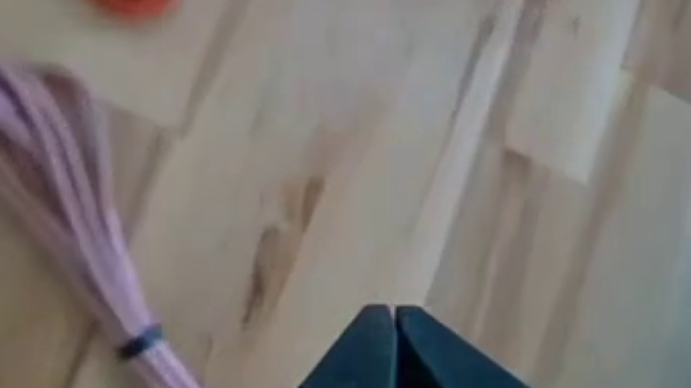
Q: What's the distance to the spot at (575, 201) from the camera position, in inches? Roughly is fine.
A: 9 in
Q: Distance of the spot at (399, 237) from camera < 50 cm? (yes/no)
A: Yes
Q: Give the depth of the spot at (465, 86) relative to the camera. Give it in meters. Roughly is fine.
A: 0.23 m
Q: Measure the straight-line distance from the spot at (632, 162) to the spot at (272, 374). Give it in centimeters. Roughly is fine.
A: 15 cm
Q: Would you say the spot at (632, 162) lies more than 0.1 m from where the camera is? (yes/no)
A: Yes
